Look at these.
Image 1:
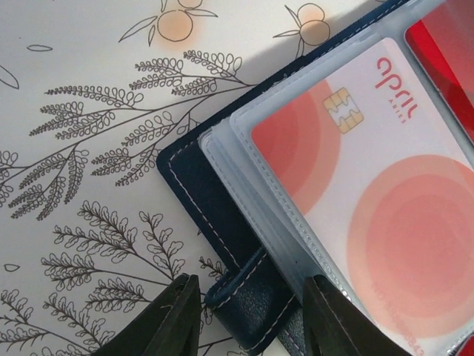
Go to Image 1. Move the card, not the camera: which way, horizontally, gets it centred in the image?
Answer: left
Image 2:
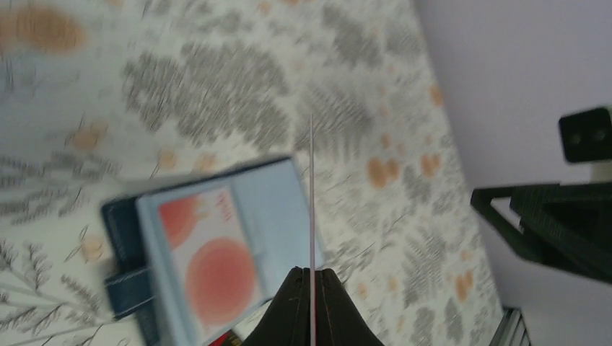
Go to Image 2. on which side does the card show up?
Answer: left
